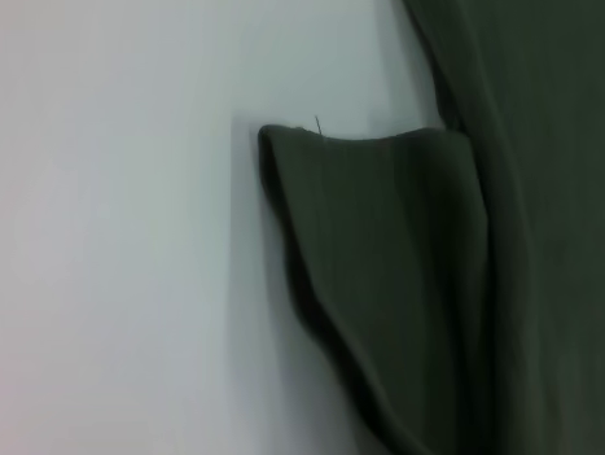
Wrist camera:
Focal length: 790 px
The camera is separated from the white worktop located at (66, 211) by 18 centimeters.
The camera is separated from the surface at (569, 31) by 34 centimeters.
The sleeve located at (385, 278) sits 23 centimeters from the camera.
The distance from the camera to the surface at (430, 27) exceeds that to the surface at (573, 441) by 4 centimeters.
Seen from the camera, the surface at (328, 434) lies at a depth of 20 centimeters.
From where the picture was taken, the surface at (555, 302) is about 26 centimeters away.
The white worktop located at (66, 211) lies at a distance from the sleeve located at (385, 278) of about 9 centimeters.
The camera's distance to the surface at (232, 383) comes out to 19 centimeters.
